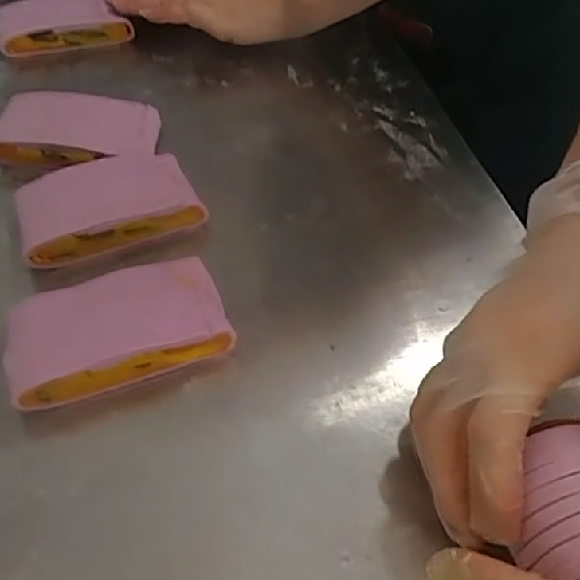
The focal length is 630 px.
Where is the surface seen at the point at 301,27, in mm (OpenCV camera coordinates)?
(9, -211, 511)

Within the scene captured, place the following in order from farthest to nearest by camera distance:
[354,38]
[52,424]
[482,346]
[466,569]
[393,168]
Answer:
[354,38], [393,168], [52,424], [482,346], [466,569]

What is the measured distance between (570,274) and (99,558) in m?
0.229

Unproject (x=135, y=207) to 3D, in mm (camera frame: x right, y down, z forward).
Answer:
(-91, -49, 371)

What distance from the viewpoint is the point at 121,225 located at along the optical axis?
0.367 metres

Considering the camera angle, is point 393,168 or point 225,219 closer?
point 225,219

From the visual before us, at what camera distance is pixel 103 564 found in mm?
265

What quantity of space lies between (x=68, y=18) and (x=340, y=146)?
0.818 feet

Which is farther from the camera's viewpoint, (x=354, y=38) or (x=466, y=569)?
(x=354, y=38)

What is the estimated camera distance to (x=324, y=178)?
1.464ft

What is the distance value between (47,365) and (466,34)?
474mm

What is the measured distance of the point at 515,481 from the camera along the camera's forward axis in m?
0.240

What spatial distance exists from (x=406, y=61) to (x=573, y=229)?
37.5 cm

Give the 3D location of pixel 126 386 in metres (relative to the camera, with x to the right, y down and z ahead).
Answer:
(-0.083, 0.048, 0.316)

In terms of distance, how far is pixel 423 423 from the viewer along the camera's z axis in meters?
0.272

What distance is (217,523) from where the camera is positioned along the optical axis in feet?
0.934

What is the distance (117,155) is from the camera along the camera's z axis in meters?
0.407

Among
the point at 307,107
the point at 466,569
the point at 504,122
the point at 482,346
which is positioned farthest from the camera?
the point at 504,122

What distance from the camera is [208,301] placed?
0.335 meters

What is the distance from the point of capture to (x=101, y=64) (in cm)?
52.2

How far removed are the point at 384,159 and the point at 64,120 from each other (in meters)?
0.222

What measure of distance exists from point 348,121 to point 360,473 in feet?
0.943

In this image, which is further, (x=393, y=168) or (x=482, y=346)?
(x=393, y=168)
